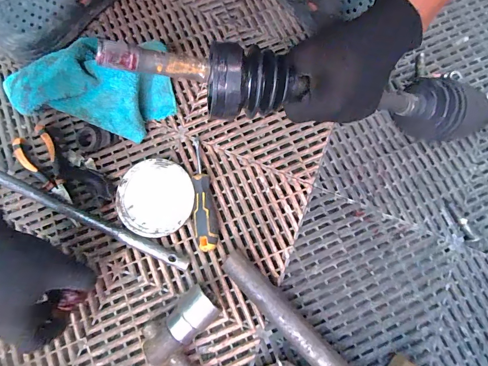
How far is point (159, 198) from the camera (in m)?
0.418
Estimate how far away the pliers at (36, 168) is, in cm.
43.6
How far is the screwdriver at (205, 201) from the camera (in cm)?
41.7
